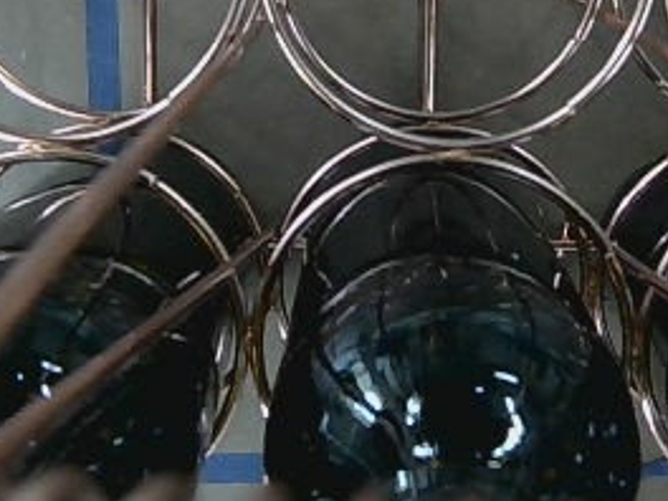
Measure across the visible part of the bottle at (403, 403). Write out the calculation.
True size ~ 6.9 cm
Endpoints: (268, 477), (582, 306)
Size in pixels = sqrt((582 - 268)**2 + (477 - 306)**2) = 358 px
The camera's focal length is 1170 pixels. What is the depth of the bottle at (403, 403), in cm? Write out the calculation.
Depth = focal length * true size / size in pixels = 1170 * 6.9 / 358 = 22.6 cm
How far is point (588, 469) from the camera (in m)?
0.207
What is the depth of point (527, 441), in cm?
20.1
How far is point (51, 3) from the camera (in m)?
0.362
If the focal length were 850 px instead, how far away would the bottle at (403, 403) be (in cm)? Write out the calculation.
Depth = focal length * true size / size in pixels = 850 * 6.9 / 358 = 16.4 cm
